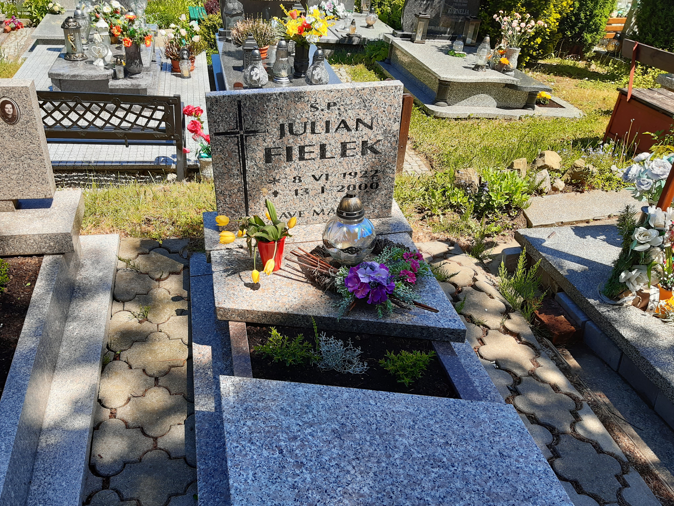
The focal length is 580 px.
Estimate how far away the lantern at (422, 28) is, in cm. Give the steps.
Opposite edges: (423, 12), (418, 43)
Physical size: about 29.3 cm
Size in pixels = sqrt((423 - 418)^2 + (43 - 12)^2) = 31 px
Depth = focal length * physical size / size in pixels = 580 * 29.3 / 31 = 548.2 cm
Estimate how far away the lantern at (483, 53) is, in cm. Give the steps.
Opposite edges: (487, 36), (480, 70)
Physical size: about 32.3 cm
Size in pixels = sqrt((487 - 480)^2 + (70 - 36)^2) = 35 px
Depth = focal length * physical size / size in pixels = 580 * 32.3 / 35 = 535.3 cm
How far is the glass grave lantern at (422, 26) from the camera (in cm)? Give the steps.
Opposite edges: (423, 12), (418, 43)
Physical size: about 29.4 cm
Size in pixels = sqrt((423 - 418)^2 + (43 - 12)^2) = 31 px
Depth = focal length * physical size / size in pixels = 580 * 29.4 / 31 = 550.1 cm
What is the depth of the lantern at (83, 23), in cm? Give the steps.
Opposite edges: (76, 7), (88, 42)
Physical size: about 33.3 cm
Size in pixels = sqrt((88 - 76)^2 + (42 - 7)^2) = 37 px
Depth = focal length * physical size / size in pixels = 580 * 33.3 / 37 = 522.0 cm
